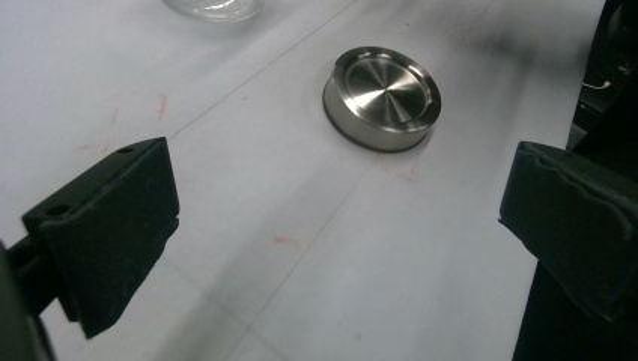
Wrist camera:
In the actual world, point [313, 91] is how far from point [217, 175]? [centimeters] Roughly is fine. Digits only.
9
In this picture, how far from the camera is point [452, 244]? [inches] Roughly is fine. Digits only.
7
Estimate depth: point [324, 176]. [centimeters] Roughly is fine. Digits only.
18
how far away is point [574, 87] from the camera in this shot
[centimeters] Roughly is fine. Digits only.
29
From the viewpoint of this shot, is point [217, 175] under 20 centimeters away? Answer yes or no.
Yes.
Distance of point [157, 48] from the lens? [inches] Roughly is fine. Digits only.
8
